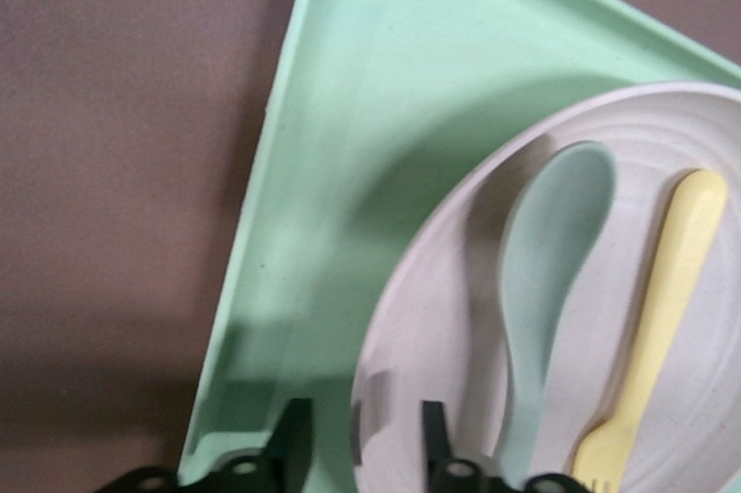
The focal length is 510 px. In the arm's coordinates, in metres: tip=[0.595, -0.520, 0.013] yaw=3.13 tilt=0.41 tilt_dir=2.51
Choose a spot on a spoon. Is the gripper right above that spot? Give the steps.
Spoon: at (545, 266)
Spot straight below the gripper: (365, 449)
Offset right in the picture ≈ 0.054 m
Offset up in the picture ≈ 0.060 m
Picture right, in the arm's axes = (cos(yaw), sin(yaw)) = (cos(3.13), sin(3.13)) = (-1.000, 0.012)
Picture up, in the arm's axes = (-sin(yaw), cos(yaw)) = (-0.012, -1.000)
Move = offset right * picture right + offset up * picture up = 0.054 * (-1.000, 0.012) + 0.060 * (-0.012, -1.000) = (-0.055, -0.059) m
Target = tip + move = (0.595, -0.520) + (-0.055, -0.059) = (0.540, -0.579) m
Length of the move = sqrt((-0.055)^2 + (-0.059)^2) = 0.081 m
Lined up (within 0.02 m)? 0.081 >= 0.02, so no
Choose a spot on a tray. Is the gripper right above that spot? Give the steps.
Tray: at (356, 172)
Spot straight below the gripper: (365, 449)
Offset right in the picture ≈ 0.004 m
Offset up in the picture ≈ 0.087 m
Picture right, in the arm's axes = (cos(yaw), sin(yaw)) = (cos(3.13), sin(3.13)) = (-1.000, 0.012)
Picture up, in the arm's axes = (-sin(yaw), cos(yaw)) = (-0.012, -1.000)
Move = offset right * picture right + offset up * picture up = 0.004 * (-1.000, 0.012) + 0.087 * (-0.012, -1.000) = (-0.005, -0.087) m
Target = tip + move = (0.595, -0.520) + (-0.005, -0.087) = (0.590, -0.607) m
Length of the move = sqrt((-0.005)^2 + (-0.087)^2) = 0.087 m
Lined up (within 0.02 m)? 0.087 >= 0.02, so no
